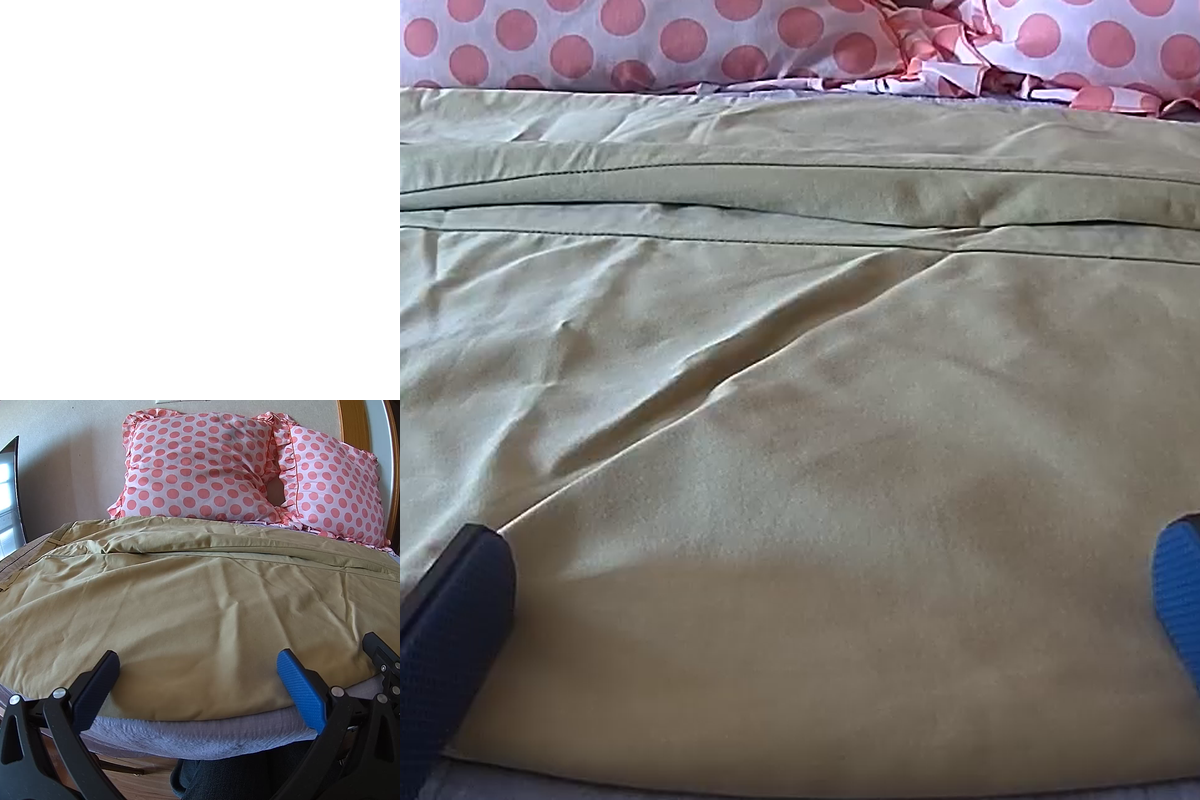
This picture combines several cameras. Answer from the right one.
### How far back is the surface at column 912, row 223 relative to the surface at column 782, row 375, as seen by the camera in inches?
Approx. 2.6 inches

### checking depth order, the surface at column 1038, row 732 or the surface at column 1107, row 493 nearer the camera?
The surface at column 1038, row 732

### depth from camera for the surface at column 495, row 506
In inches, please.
Approx. 5.3 inches

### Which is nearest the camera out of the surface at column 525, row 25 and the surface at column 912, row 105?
The surface at column 912, row 105

